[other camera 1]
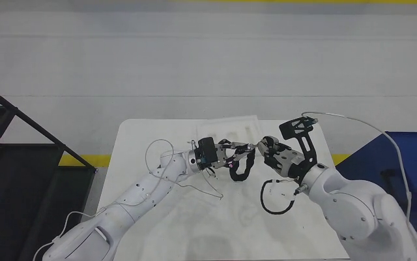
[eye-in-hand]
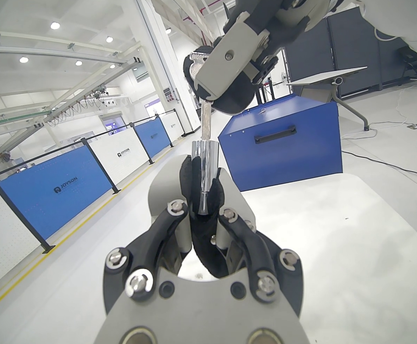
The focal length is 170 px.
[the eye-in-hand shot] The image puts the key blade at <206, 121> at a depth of thirteen centimetres.
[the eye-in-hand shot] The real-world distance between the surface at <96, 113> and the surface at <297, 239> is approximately six hundred seventy-eight centimetres.
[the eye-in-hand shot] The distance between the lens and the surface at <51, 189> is two hundred thirty centimetres.
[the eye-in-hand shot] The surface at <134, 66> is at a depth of five hundred twenty-two centimetres.
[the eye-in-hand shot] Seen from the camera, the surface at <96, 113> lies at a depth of five hundred forty-four centimetres.
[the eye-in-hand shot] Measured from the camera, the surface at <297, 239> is thirty-eight centimetres away.
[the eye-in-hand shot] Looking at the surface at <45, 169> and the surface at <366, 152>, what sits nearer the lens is the surface at <366, 152>.
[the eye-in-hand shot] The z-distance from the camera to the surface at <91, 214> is two hundred seventy-four centimetres.
